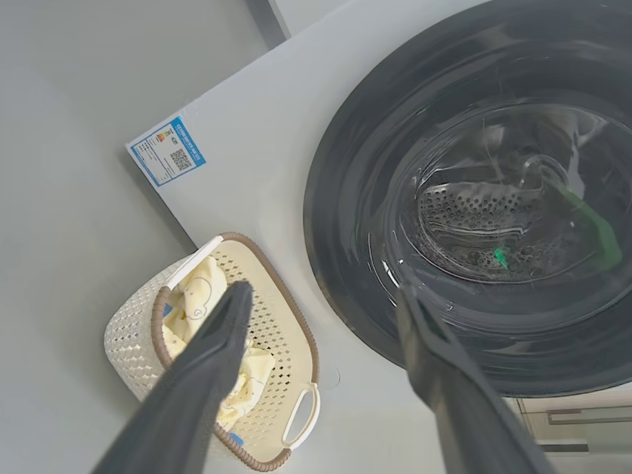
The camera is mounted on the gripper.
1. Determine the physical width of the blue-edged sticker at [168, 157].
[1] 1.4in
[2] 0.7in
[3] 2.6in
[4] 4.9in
3
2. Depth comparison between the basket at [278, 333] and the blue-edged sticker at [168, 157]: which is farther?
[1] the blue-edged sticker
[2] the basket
2
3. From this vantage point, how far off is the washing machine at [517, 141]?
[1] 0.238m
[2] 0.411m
2
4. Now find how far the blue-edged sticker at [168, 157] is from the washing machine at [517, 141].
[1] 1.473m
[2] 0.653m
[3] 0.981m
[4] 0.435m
4
